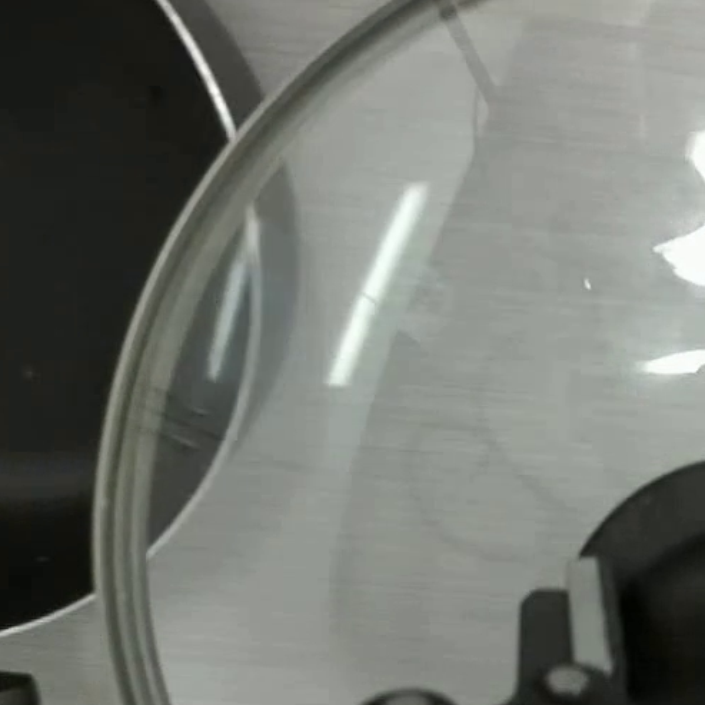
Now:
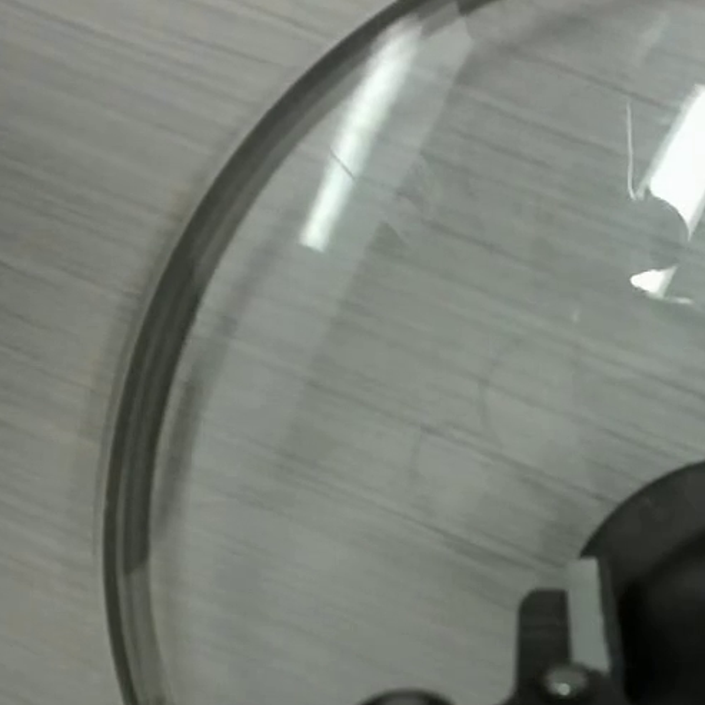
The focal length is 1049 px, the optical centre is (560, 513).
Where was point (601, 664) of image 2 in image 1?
on the gripper
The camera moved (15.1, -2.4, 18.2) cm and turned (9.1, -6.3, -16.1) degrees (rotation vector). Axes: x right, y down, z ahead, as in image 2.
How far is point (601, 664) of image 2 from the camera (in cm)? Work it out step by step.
In image 1: it moves with the camera, so can't triangulate
Estimated depth ≈ 13.1 cm
